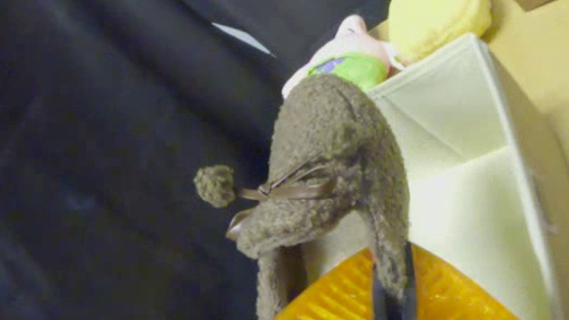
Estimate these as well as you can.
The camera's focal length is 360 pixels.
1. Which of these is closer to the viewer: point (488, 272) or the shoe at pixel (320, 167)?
shoe at pixel (320, 167)
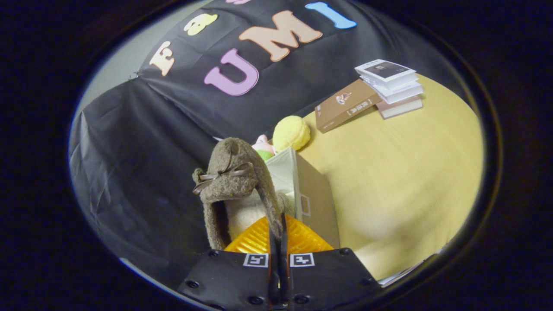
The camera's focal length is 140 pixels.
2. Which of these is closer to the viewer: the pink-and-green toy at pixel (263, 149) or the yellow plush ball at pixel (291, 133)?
yellow plush ball
